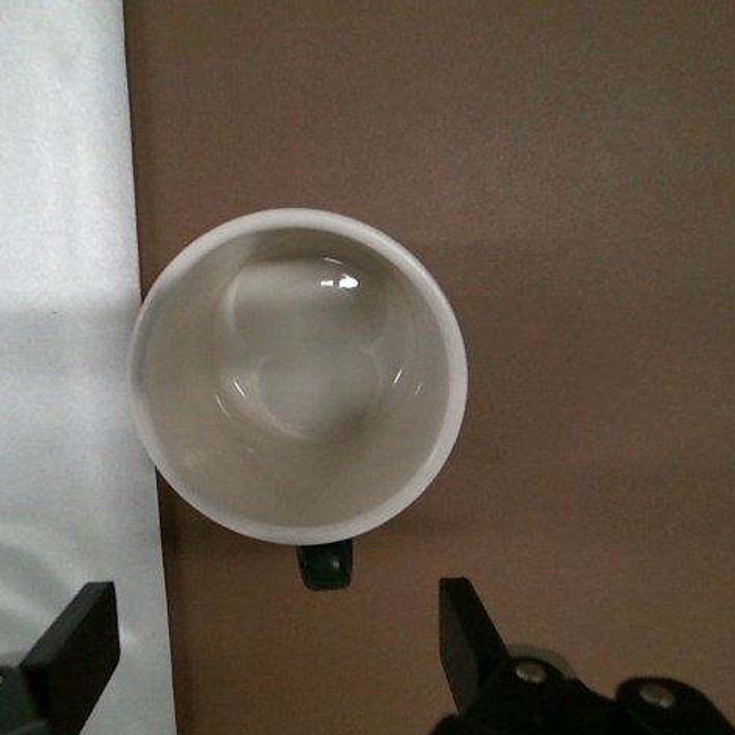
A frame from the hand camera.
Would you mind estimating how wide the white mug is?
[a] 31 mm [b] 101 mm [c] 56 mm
[b]

